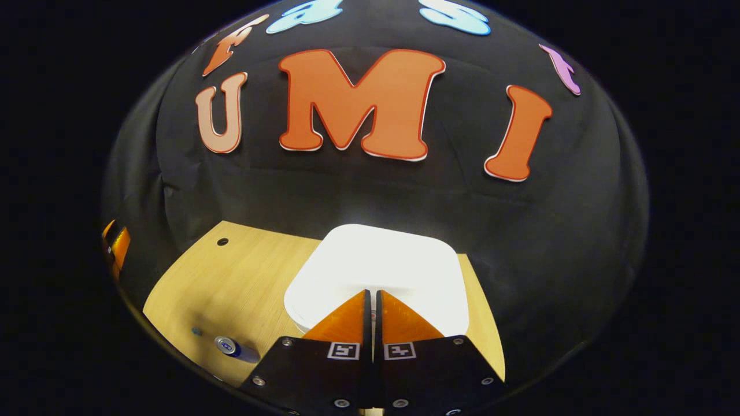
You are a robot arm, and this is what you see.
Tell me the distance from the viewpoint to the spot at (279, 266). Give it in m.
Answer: It's 0.482 m away.
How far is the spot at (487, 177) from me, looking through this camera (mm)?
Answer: It's roughly 394 mm from the lens.
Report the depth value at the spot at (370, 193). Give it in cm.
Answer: I'd estimate 46.5 cm.
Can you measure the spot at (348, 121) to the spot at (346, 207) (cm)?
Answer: Roughly 25.9 cm.
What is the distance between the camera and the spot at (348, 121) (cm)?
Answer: Roughly 33.9 cm.
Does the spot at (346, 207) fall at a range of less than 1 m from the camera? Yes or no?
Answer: Yes
